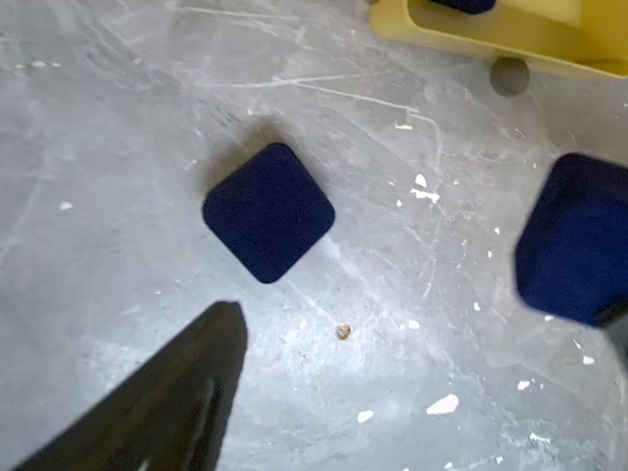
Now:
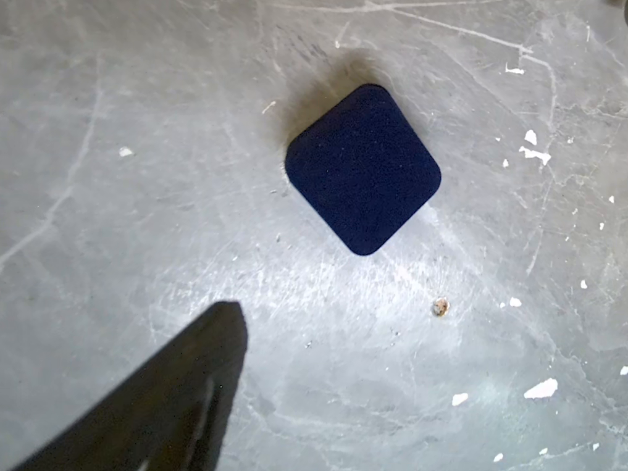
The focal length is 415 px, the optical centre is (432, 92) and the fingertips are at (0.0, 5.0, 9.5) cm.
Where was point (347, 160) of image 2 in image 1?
[253, 204]
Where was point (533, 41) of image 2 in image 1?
[418, 103]
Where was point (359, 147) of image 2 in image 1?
[264, 193]
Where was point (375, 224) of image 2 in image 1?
[279, 257]
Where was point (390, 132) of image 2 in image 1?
[292, 180]
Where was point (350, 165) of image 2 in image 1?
[255, 208]
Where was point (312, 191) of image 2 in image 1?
[224, 232]
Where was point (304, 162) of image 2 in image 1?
[217, 207]
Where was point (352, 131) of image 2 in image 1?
[258, 181]
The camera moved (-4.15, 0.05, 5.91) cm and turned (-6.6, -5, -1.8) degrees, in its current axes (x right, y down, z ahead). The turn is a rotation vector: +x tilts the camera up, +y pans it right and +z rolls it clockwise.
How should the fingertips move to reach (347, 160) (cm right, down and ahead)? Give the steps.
Same point in image 1: (253, 204)
Lens distortion: small
Corrected for the turn = (253, 204) rotated by (6.6, 5, 1.8) degrees = (296, 146)
Shift in x = 296 - 347 = -51 px
Pixels from centre = 296 - 432 = -136 px
Depth = (focal length * move right - pixels from centre * move ahead) / shift = (415 * (-4.15) - (-136) * 5.91) / (-51) = (-1722.25 - (-803.76)) / (-51) = -918.49 / (-51) = 18.0 cm
Right of the camera = (x - centre x) * depth / focal length = (347 - 432) * 18.0 / 415 = -3.7 cm
Down from the camera = (y - centre y) * depth / focal length = (160 - 92) * 18.0 / 415 = 2.9 cm
From the fingertips = (right, down, depth) - fingertips = (-3.7, 2.9, 18.0) - (0.0, 5.0, 9.5) = (-3.7, -2.1, 8.5) cm
Would the fingertips close on that exact spot? no
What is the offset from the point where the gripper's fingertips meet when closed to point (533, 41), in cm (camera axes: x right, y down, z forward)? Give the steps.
Same point in image 1: (418, 103)
Lens distortion: small
Corrected for the turn = (418, 103) rotated by (6.6, 5, 1.8) degrees = (455, 55)
Shift in x = 455 - 533 = -78 px
Pixels from centre = 455 - 432 = 23 px
Depth = (focal length * move right - pixels from centre * move ahead) / shift = (415 * (-4.15) - 23 * 5.91) / (-78) = (-1722.25 - 135.93) / (-78) = -1858.18 / (-78) = 23.8 cm
Right of the camera ≈ 5.8 cm
Down from the camera ≈ -2.7 cm
From the fingertips = (right, down, depth) - fingertips = (5.8, -2.7, 23.8) - (0.0, 5.0, 9.5) = (5.8, -7.7, 14.3) cm
Would the fingertips close on that exact spot? no
